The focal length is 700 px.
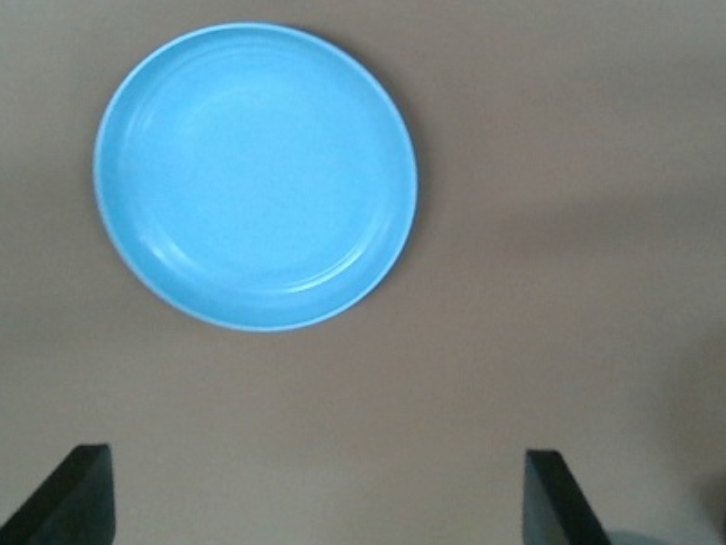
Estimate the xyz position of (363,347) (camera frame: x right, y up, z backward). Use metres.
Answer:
(0.001, -0.052, -0.497)

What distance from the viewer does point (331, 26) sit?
40.8cm

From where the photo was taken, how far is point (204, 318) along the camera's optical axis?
18.34 inches

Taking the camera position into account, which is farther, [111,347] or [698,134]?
[111,347]

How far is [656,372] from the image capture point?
500 mm

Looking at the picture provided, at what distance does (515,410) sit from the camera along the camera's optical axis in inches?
20.30

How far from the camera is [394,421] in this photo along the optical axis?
522 millimetres

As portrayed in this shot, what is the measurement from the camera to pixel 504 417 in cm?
51.9

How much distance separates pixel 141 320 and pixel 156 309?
14mm

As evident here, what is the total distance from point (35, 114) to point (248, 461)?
28.9cm

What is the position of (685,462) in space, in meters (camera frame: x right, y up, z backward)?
(0.242, -0.142, -0.532)

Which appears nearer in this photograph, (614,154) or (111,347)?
(614,154)

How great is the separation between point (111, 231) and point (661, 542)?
0.48 meters

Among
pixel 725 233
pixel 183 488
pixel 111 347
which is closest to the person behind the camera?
pixel 725 233

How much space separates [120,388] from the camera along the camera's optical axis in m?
0.52

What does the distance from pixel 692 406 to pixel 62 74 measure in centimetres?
48.7

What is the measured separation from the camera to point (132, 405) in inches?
20.52

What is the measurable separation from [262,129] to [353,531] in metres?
0.33

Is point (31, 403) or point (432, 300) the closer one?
point (432, 300)

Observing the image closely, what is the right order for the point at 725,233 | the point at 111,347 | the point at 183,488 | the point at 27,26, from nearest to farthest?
the point at 27,26, the point at 725,233, the point at 111,347, the point at 183,488

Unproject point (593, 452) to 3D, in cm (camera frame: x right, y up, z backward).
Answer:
(17.1, -13.3, -52.9)

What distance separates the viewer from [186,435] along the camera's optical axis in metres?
0.53
